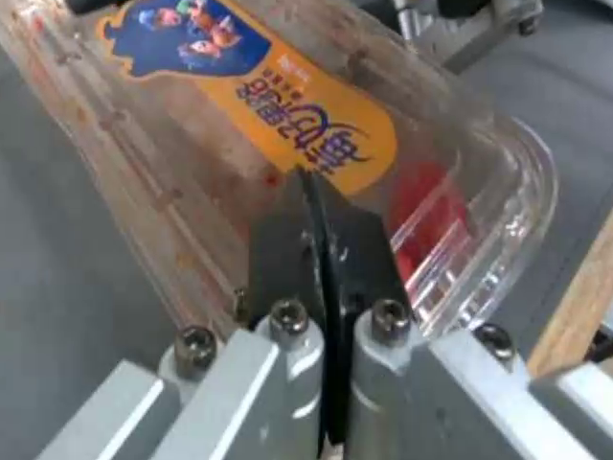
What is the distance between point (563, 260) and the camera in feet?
0.54

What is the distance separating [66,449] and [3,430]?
0.244 feet

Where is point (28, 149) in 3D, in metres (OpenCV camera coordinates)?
(-0.114, -0.025, 0.180)

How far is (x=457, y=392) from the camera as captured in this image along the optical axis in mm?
76

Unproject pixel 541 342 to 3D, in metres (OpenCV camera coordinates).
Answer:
(0.071, 0.025, 0.148)

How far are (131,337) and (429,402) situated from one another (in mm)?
93

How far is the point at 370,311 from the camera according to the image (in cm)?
9.8

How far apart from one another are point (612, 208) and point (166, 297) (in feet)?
0.53

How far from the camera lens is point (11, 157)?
17.6cm

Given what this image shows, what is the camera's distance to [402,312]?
95 millimetres

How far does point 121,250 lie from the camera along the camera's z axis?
156mm

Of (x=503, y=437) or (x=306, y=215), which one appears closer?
(x=503, y=437)

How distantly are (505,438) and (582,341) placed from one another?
99 millimetres

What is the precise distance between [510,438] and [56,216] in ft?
0.51

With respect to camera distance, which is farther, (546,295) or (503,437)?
(546,295)

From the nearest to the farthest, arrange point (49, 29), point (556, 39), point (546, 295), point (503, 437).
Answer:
1. point (503, 437)
2. point (546, 295)
3. point (49, 29)
4. point (556, 39)

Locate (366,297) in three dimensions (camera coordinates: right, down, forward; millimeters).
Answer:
(13, 11, 102)

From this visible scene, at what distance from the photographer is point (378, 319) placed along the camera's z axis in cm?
9.3

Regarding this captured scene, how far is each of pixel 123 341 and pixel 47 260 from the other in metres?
0.04

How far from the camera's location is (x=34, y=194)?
16.7 centimetres

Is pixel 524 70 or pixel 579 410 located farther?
pixel 524 70

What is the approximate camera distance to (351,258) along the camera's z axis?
11.1cm

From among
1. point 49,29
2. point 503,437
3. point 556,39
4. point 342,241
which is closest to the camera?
point 503,437
